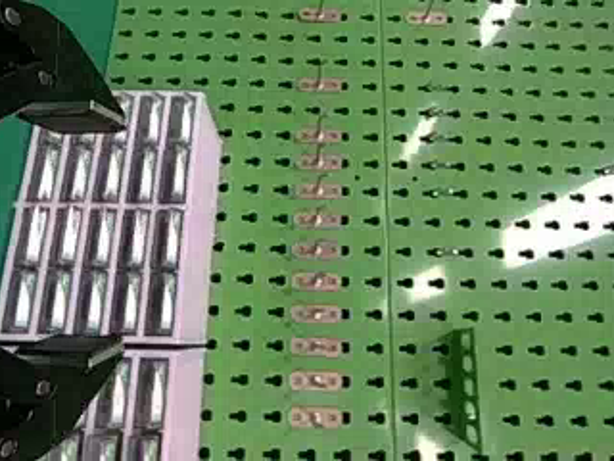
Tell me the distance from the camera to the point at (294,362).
0.613 m

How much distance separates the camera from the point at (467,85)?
0.744 m

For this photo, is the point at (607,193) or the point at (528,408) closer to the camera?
The point at (528,408)

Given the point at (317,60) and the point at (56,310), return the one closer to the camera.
The point at (56,310)

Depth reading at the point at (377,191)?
0.699 m

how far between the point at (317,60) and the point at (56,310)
0.583 m

